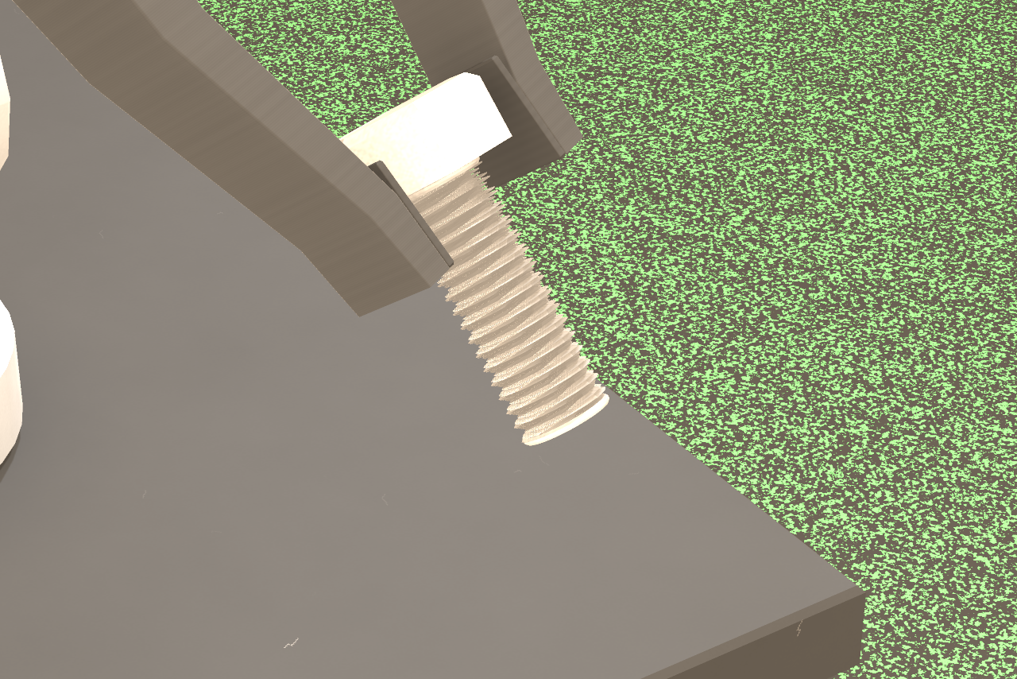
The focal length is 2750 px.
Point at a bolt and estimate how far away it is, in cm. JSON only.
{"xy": [484, 253], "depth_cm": 53.5}
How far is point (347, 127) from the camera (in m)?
2.937
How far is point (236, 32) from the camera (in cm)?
313.3
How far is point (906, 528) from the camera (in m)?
2.327
